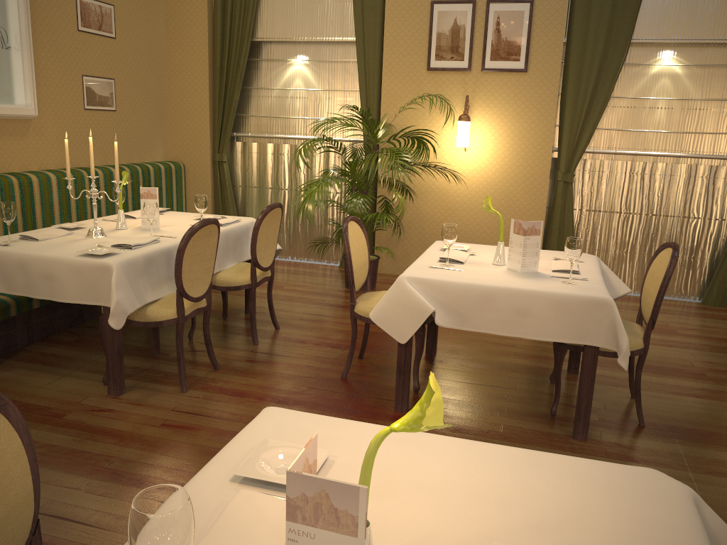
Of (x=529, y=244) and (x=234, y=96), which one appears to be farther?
(x=234, y=96)

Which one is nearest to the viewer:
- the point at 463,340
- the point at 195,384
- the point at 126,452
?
the point at 126,452

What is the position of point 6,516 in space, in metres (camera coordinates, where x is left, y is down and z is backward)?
(0.75, 0.51, -1.32)

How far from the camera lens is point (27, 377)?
362 cm

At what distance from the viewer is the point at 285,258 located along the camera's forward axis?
274 inches

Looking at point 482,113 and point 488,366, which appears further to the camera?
point 482,113

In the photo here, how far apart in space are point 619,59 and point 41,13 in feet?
15.8

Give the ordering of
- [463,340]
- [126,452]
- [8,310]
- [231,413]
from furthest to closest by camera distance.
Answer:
1. [463,340]
2. [8,310]
3. [231,413]
4. [126,452]

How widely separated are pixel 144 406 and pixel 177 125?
4260mm

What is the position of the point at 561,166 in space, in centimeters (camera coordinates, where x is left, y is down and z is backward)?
(-184, -98, -584)

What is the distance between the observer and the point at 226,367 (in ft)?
12.7

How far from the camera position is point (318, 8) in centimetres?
625

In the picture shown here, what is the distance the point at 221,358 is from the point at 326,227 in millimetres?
2973

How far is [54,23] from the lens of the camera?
511cm

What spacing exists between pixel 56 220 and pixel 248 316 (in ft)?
5.85

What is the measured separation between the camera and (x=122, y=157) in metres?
6.11

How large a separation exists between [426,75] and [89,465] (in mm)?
4592

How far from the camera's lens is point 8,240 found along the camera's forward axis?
11.8 feet

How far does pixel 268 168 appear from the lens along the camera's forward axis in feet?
22.3

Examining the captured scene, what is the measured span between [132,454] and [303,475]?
2.28m

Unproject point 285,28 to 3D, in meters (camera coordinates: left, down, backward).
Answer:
(0.80, -2.47, -6.39)

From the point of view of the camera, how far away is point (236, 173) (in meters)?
6.93

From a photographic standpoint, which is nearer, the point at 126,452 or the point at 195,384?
the point at 126,452
